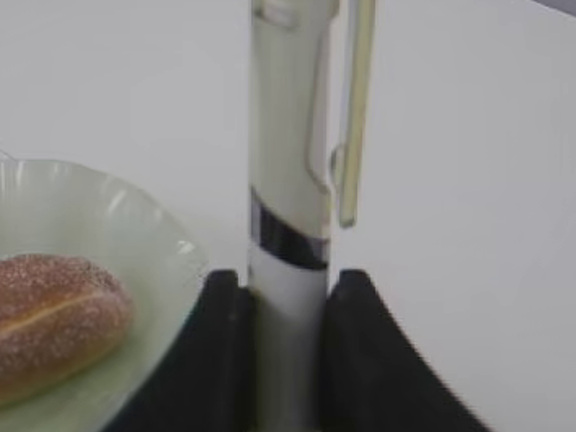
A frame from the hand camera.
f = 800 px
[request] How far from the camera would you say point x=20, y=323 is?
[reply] It's roughly 16.0 in from the lens.
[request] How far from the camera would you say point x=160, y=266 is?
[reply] It's roughly 18.8 in from the lens.
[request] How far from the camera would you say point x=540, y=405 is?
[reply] It's roughly 18.7 in from the lens.
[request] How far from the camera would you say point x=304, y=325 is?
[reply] It's roughly 4.4 in from the lens.
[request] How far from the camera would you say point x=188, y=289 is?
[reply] It's roughly 17.9 in from the lens.
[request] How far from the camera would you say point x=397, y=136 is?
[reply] It's roughly 26.2 in from the lens.
